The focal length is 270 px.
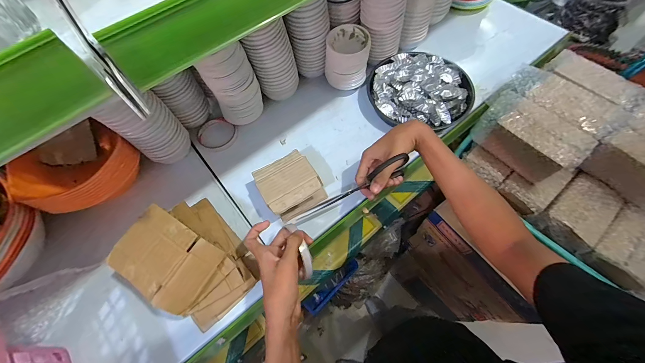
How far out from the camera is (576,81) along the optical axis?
1.722 ft

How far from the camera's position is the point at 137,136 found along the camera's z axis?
0.46 metres

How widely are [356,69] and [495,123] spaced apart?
0.29m

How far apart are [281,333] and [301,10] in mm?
523

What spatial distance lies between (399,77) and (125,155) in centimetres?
55.2

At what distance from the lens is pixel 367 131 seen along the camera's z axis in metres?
0.57

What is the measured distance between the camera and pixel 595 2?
4.698 ft

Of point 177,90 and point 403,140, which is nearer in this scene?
point 403,140

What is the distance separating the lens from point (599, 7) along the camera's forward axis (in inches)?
56.41

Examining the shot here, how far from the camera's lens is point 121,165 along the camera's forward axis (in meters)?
0.46

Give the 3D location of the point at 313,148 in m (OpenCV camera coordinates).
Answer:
(-0.018, -0.067, 0.559)

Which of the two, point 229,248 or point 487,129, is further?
point 487,129

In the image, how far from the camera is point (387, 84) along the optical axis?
0.57 metres

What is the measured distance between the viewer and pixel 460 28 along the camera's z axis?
714 millimetres

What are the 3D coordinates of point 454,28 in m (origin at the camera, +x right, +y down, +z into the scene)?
(0.348, -0.403, 0.716)

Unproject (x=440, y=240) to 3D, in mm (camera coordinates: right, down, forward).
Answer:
(340, 169, 779)

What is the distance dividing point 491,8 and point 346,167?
0.59 m

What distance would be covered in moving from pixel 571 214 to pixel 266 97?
63.4 cm

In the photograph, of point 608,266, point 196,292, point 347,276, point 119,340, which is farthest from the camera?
point 347,276

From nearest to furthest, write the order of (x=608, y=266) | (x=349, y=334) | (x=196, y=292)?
1. (x=196, y=292)
2. (x=608, y=266)
3. (x=349, y=334)

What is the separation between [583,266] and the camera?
494mm

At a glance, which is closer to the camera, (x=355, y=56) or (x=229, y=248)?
(x=229, y=248)

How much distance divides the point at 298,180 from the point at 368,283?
2.669 ft
